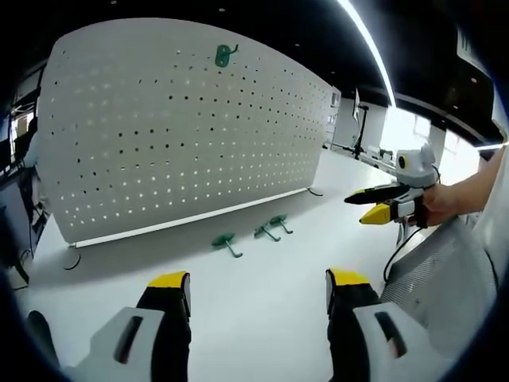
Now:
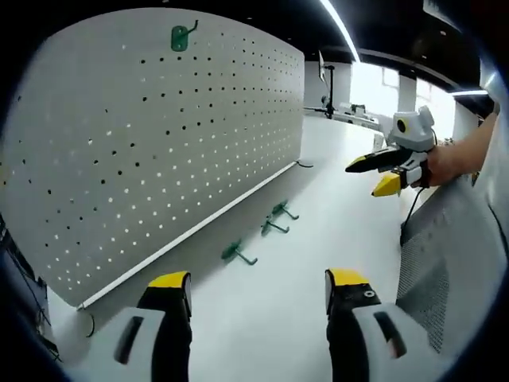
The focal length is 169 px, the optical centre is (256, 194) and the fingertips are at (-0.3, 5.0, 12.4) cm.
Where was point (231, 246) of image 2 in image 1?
[223, 237]
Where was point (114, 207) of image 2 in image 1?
[123, 175]
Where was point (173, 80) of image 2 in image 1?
[210, 89]
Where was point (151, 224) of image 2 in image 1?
[149, 201]
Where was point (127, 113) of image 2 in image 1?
[156, 104]
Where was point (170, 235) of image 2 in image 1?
[164, 218]
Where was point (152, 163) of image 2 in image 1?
[164, 150]
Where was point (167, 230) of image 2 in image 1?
[162, 211]
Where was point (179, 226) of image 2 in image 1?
[173, 212]
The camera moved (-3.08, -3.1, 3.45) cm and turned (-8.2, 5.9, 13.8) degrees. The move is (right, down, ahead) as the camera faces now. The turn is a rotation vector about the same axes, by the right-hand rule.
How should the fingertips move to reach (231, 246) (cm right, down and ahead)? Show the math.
In image 1: (223, 237)
Lens distortion: small
With the camera's turn undone = (223, 237) rotated by (8.2, -5.9, -13.8) degrees = (214, 221)
Shift in y = 221 − 246 = -25 px
Pixels from centre = 221 − 194 = 27 px
Depth = (focal length × move down − pixels from centre × move ahead) ÷ shift = (169 × (-3.1) − 27 × 3.45) ÷ (-25) = (-523.9 − 93.15) ÷ (-25) = -617.05 ÷ (-25) = 24.7 cm
Right of the camera ≈ -3.8 cm
Down from the camera ≈ 7.9 cm
From the fingertips = (right, down, depth) − fingertips = (-3.8, 7.9, 24.7) − (-0.3, 5.0, 12.4) = (-3.5, 2.9, 12.3) cm
Between the fingers? no
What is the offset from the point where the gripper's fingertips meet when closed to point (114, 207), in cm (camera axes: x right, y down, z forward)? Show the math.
In image 1: (123, 175)
Lens distortion: too large to triangulate
Depth by eye ≈ 15.8 cm
Right of the camera ≈ -18.1 cm
Down from the camera ≈ 1.6 cm
From the fingertips = (right, down, depth) − fingertips = (-18.1, 1.6, 15.8) − (-0.3, 5.0, 12.4) = (-17.8, -3.4, 3.4) cm
Between the fingers? no
